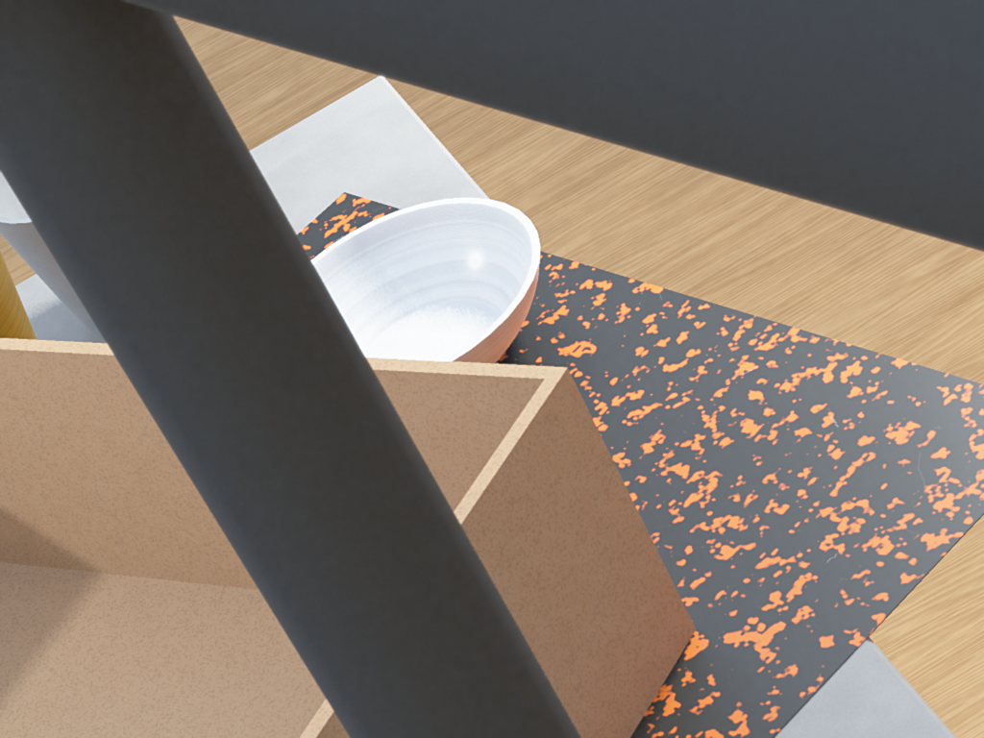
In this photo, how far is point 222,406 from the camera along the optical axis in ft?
2.130

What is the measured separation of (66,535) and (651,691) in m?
0.279

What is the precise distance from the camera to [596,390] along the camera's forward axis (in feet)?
4.264

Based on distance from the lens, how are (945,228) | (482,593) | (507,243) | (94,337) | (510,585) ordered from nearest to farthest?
(945,228)
(482,593)
(510,585)
(507,243)
(94,337)

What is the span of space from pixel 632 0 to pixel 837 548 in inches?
25.61

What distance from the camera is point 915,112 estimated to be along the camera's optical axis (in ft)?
1.742

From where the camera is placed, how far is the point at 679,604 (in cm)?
116.3

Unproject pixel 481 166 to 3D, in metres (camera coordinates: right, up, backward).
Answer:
(-0.009, 0.189, -3.213)

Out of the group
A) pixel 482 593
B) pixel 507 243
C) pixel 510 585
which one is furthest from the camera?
pixel 507 243

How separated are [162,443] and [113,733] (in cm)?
10.7

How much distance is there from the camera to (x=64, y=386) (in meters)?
1.248

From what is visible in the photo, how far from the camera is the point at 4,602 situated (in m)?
1.339

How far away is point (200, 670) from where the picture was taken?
1.257 m

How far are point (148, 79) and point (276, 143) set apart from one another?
922 mm

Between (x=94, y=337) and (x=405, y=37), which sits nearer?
(x=405, y=37)

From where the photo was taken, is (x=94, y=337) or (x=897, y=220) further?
(x=94, y=337)

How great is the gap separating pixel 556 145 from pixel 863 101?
2.662 metres

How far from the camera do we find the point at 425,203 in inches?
54.44

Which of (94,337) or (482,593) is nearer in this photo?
(482,593)

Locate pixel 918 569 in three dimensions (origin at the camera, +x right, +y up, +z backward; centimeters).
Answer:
(14.2, -6.7, -115.1)

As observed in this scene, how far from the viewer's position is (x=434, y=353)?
1.353m

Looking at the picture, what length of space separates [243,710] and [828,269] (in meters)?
1.699

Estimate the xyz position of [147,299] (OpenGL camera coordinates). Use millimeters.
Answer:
(-63, 13, -635)
